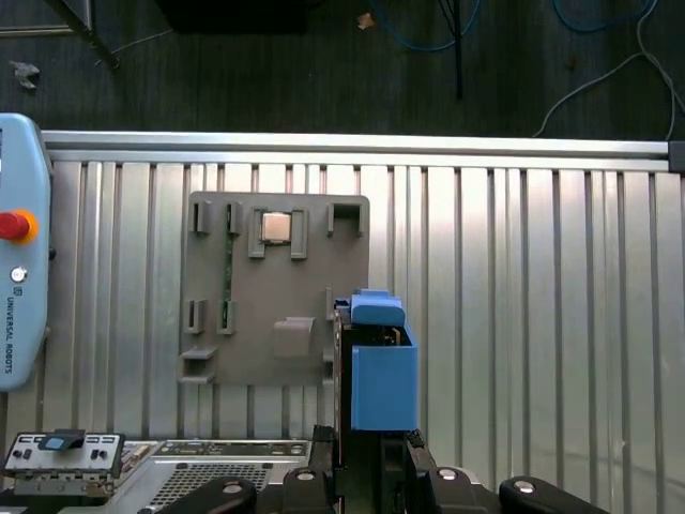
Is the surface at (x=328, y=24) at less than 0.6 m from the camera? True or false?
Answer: False
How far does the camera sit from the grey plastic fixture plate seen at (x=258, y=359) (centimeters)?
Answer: I'd say 47.6 cm.
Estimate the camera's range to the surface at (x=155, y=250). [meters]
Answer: Roughly 0.484 m from the viewpoint.
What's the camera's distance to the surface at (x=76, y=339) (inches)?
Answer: About 18.8 in from the camera.
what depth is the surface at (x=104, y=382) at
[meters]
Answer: Maybe 0.477 m.
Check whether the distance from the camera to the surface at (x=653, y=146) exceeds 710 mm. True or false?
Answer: False
